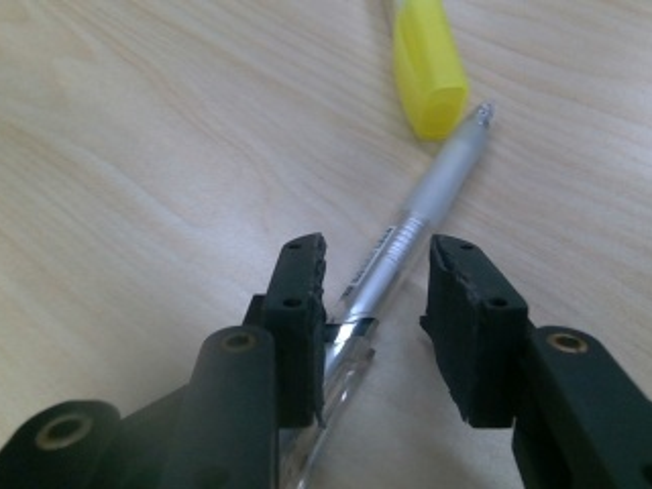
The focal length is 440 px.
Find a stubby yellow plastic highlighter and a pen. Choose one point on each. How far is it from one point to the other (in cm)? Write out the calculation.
Stubby yellow plastic highlighter: pixel (428, 66), depth ≈ 12.8 cm
Pen: pixel (357, 310), depth ≈ 10.5 cm
Offset across the image ≈ 7.1 cm
Depth offset = 12.8 - 10.5 = 2.3 cm
Straight-line distance = sqrt(offset across the image^2 + depth offset^2) = sqrt(7.1^2 + 2.3^2) = 7.5 cm
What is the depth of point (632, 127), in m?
0.15
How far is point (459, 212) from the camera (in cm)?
13.2
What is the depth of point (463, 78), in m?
0.12
